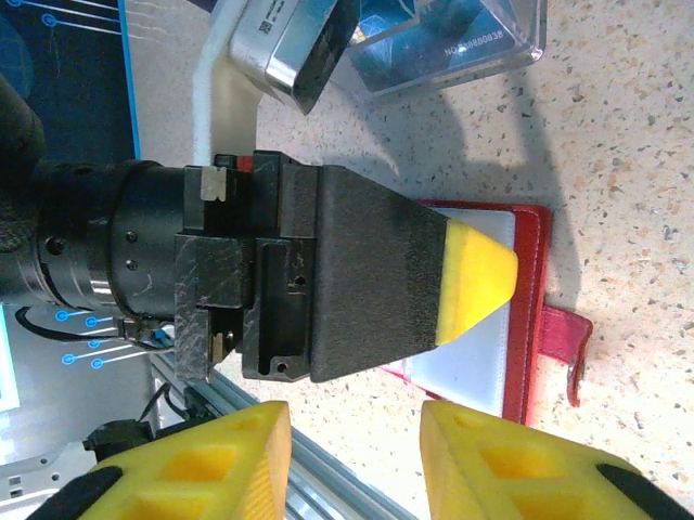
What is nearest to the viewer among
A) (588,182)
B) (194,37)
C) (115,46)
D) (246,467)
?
(246,467)

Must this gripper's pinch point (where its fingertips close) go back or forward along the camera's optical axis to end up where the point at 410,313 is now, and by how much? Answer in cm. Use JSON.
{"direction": "forward", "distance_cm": 2.1}

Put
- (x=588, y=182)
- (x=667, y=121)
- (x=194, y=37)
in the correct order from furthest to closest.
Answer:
(x=194, y=37), (x=588, y=182), (x=667, y=121)

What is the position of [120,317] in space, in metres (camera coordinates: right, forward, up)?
(-0.079, 0.147, -0.019)

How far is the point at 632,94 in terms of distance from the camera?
5.61 inches

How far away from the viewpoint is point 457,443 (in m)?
0.07

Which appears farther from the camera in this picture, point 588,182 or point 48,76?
point 48,76

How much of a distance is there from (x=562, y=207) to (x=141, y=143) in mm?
644

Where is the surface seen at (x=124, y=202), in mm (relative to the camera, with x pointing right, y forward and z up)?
(-74, 138, 20)

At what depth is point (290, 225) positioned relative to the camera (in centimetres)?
11.6

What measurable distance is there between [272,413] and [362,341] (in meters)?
0.04

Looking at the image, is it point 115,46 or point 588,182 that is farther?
point 115,46

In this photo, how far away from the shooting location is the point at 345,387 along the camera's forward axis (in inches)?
11.69

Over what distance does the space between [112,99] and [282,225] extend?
0.74 m

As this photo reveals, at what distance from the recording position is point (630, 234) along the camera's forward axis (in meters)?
0.15

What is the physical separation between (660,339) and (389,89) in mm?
164

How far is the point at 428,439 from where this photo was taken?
0.08 meters

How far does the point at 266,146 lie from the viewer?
0.34m

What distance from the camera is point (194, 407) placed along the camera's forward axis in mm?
562

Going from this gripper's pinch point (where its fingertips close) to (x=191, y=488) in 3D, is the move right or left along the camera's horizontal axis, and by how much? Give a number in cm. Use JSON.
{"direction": "left", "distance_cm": 2.3}

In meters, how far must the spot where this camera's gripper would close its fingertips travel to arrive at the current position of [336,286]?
0.04

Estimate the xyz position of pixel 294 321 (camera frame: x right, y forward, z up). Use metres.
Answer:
(-0.016, 0.123, -0.016)

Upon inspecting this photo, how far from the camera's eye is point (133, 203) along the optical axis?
13.8cm

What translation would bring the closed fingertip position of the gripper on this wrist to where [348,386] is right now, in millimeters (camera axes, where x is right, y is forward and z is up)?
(-1, 200, -50)

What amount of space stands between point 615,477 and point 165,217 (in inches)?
5.11

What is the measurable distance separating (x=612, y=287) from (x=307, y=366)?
0.12 metres
